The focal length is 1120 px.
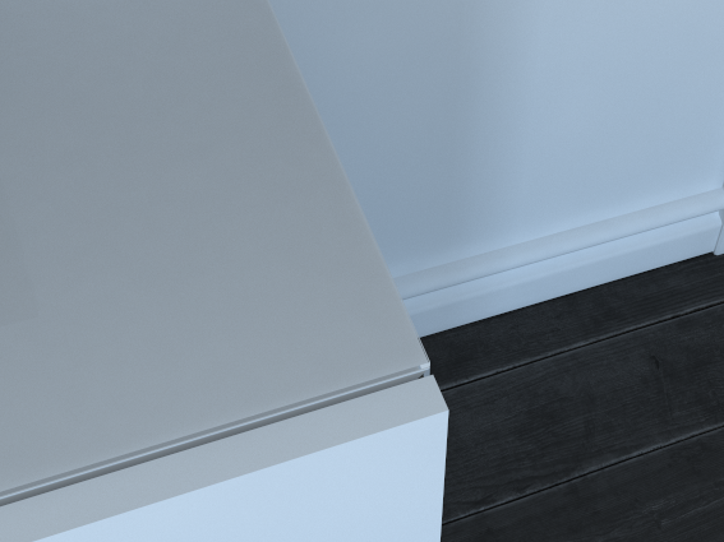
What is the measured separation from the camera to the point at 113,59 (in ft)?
33.0

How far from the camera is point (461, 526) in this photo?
4.47ft

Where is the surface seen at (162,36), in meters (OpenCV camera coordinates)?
(-1.79, -2.12, 10.18)

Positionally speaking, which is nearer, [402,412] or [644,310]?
[402,412]

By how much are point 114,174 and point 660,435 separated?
9103mm

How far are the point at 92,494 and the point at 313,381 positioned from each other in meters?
9.83

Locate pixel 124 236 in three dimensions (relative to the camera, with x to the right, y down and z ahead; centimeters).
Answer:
(-207, -32, 1011)

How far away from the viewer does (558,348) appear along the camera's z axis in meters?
1.52

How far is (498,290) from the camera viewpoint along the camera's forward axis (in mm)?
1509

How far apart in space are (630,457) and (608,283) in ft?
0.90

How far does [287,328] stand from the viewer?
10.4 m

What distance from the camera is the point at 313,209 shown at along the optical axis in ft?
34.7

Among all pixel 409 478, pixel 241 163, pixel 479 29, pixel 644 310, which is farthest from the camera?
pixel 241 163

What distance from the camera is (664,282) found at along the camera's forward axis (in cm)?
158

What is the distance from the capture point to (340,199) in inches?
419

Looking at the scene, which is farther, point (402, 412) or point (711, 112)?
point (711, 112)

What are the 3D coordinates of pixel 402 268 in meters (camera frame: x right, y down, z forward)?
(0.05, 0.00, 1.44)

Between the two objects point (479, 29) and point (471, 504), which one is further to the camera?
point (471, 504)

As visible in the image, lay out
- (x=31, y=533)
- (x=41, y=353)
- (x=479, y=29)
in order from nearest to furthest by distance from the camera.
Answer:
(x=31, y=533), (x=479, y=29), (x=41, y=353)

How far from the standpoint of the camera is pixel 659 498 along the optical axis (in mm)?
1375

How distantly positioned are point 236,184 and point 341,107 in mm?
9330

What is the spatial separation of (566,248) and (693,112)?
25 centimetres

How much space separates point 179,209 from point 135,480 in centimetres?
983
